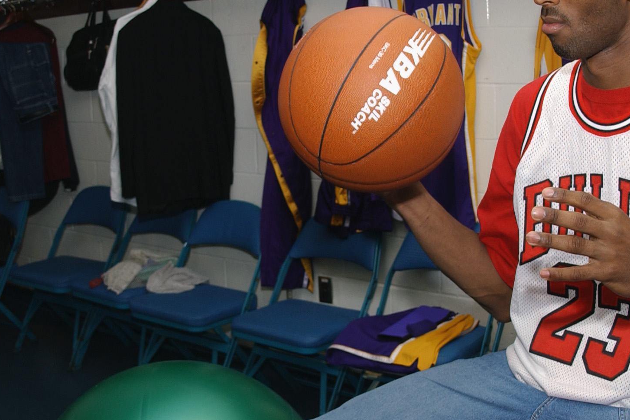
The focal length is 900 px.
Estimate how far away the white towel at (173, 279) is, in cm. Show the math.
Edge pixels: (147, 279), (208, 279)
Real size ≈ 28.0 cm
Size in pixels = 208 - 147 = 61 px
Distance from the camera = focal length · real size / size in pixels = 900 · 28.0 / 61 = 413.1 cm
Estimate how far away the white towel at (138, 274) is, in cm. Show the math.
Edge pixels: (109, 289), (158, 251)
Real size ≈ 29.9 cm
Size in pixels = √((158 - 109)² + (289 - 251)²) = 62 px
Distance from the camera = focal length · real size / size in pixels = 900 · 29.9 / 62 = 434.0 cm
